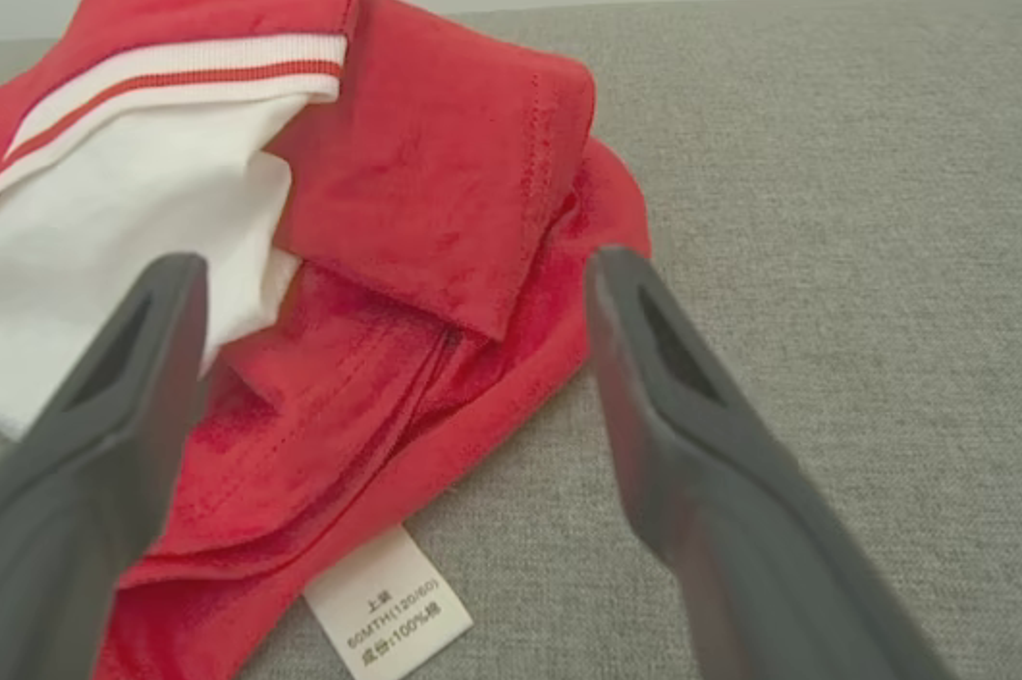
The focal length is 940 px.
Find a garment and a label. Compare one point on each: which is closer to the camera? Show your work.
Garment: pixel (429, 162), depth ≈ 21.9 cm
Label: pixel (392, 611), depth ≈ 19.3 cm
Comparison: 19.3 < 21.9
Closer: label
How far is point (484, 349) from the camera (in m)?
0.226
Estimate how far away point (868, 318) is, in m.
0.242
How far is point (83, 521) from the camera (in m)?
0.077
